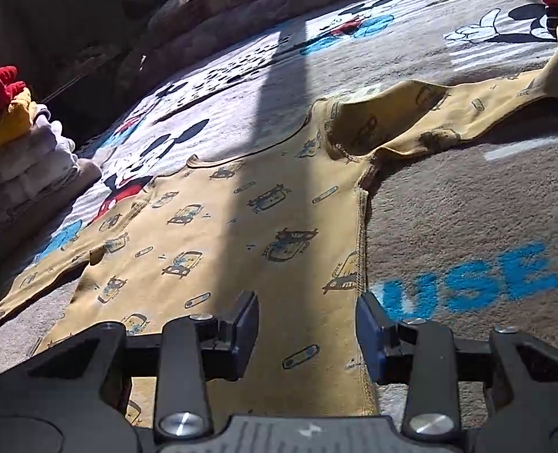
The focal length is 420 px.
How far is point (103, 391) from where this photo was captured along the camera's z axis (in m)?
0.068

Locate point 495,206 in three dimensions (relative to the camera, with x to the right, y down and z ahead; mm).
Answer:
(115, -9, 205)

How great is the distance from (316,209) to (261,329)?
0.098m

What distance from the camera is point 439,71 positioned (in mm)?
382

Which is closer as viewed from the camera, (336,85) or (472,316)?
(472,316)

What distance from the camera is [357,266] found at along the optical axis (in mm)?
222

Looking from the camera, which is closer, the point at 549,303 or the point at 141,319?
the point at 549,303

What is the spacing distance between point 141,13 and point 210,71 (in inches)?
39.48

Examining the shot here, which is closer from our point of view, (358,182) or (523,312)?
(523,312)

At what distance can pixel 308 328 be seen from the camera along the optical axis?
0.675ft

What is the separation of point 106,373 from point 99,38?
218.5 centimetres

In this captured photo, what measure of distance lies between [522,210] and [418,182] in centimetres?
7.9

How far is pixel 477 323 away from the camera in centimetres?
16.2

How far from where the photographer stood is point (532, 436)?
4.8 centimetres

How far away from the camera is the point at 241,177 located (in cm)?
38.5

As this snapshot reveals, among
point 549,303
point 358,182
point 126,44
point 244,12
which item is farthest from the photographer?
point 126,44

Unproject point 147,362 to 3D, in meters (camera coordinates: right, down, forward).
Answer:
(-0.030, 0.031, 0.089)

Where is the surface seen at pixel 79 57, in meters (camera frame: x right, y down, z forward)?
(-0.991, -0.805, 1.793)

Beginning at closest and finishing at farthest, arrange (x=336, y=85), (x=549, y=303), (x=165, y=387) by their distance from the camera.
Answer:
(x=165, y=387)
(x=549, y=303)
(x=336, y=85)

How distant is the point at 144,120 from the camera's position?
96.2 cm

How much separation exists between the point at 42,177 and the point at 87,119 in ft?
4.159

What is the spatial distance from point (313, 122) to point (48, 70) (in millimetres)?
2183

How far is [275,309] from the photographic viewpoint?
0.751 feet
